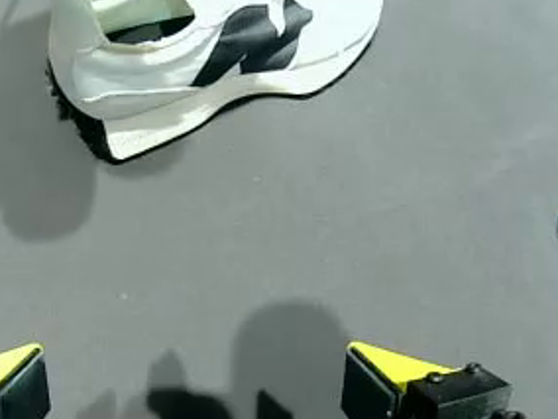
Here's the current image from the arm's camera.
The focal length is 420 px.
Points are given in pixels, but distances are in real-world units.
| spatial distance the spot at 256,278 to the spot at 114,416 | 0.124 meters |
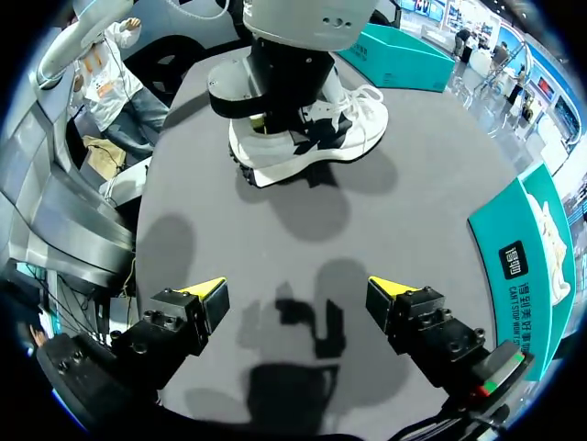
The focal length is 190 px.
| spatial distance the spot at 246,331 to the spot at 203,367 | 0.099 meters |
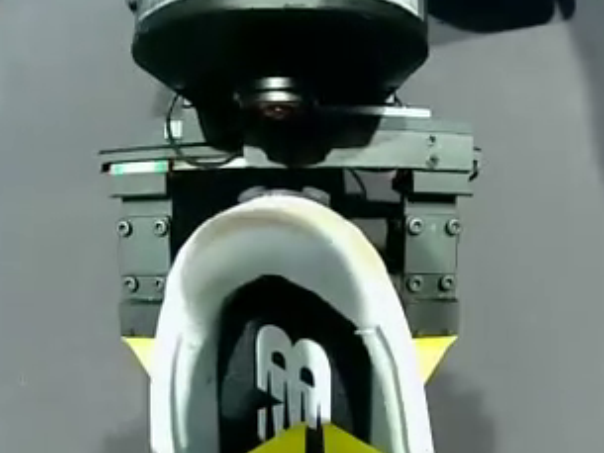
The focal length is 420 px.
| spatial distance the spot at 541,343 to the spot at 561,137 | 0.128 meters |
